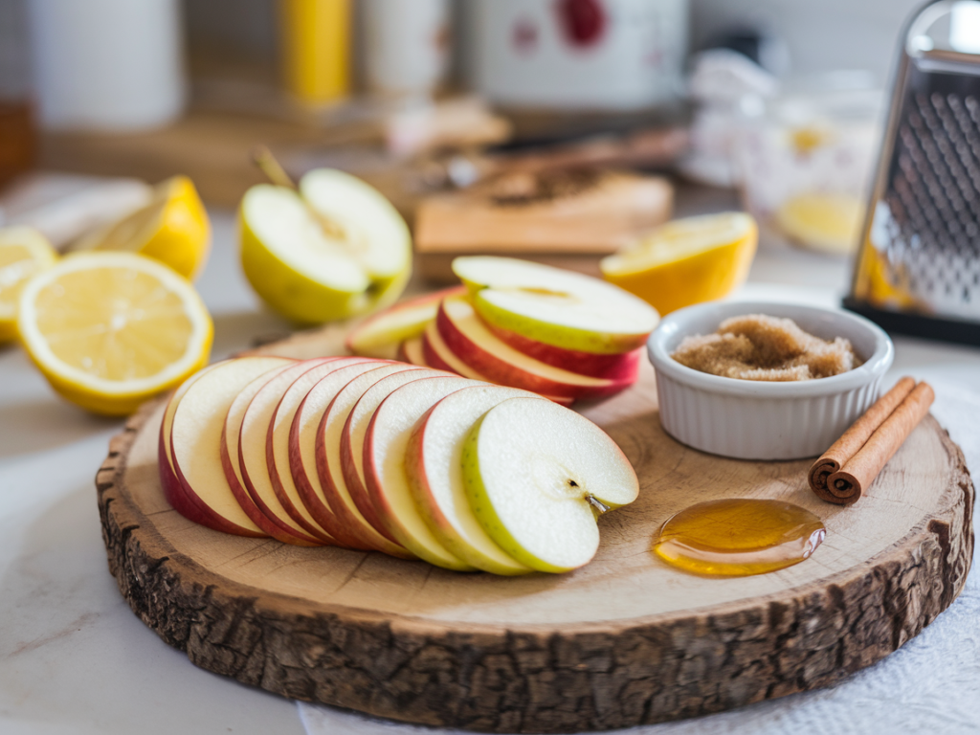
(1) which is deeper the apple slice with green skin at column 555, row 304 or the stack of apple slices at column 390, row 462
Reply in plain English.
Solution: The apple slice with green skin is the farther one.
(2) In this picture, how far from the camera is the apple slice with red skin at column 395, row 472? Reply in plain English.
Solution: Around 47.3 centimetres.
(3) how far is it the cinnamon stick at column 856, row 439 to the halved lemon at column 114, row 329
Reply in plain English.
Solution: About 30.3 centimetres.
(4) which one closer to camera, the halved lemon at column 114, row 329 or the cinnamon stick at column 856, row 439? Reply in plain English.
Solution: Closer: the cinnamon stick
(5) I'd like the distance from the camera to the white ceramic ramekin at column 765, row 402. Reply in plain English.
Solution: It's roughly 52.1 centimetres from the lens.
(6) What's the z-distance of pixel column 409, row 532 from the camera? Reply in plain English.
Solution: Approximately 46.1 centimetres.
(7) What's the depth of pixel column 292, row 423 in this frame? Reply in plain English.
Solution: 49.4 centimetres.
